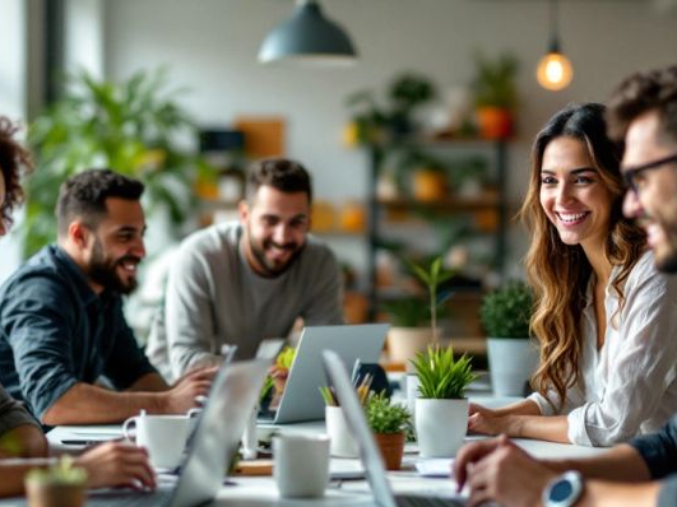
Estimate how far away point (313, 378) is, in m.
3.01
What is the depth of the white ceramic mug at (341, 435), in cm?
244.9
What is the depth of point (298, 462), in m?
1.97
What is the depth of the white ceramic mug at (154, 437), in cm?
222.9
